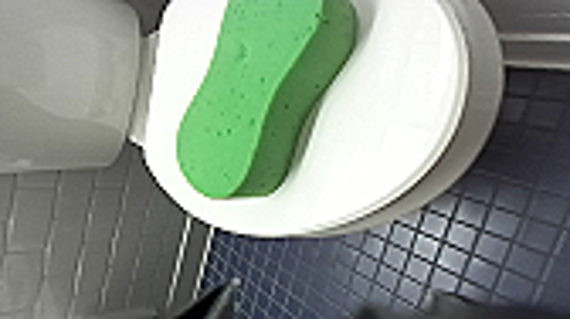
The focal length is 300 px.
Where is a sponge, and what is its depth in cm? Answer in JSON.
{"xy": [286, 39], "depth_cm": 24.5}
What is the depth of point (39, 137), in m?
0.493
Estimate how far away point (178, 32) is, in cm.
44.7
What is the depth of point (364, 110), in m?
0.261
